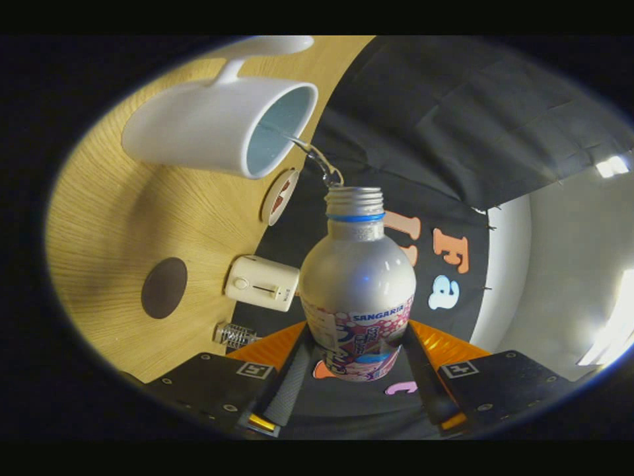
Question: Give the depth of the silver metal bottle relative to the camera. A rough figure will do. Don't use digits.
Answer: Ninety-three millimetres.

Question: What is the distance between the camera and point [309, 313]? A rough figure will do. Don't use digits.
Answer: One hundred thirteen millimetres.

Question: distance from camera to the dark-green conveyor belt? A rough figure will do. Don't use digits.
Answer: Dark-green conveyor belt not visible.

